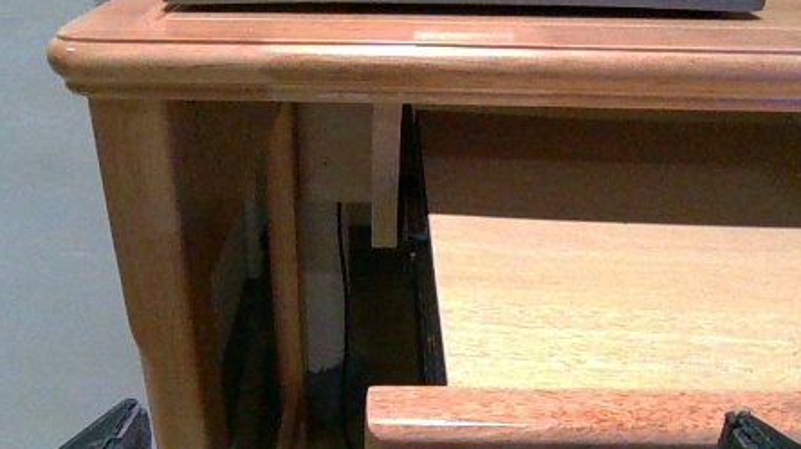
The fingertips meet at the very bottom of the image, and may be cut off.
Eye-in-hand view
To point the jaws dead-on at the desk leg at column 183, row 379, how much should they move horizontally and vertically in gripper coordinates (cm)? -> Left: 11.5 centimeters, then down: 18.4 centimeters
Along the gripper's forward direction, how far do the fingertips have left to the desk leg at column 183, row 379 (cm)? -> 25.1 centimeters
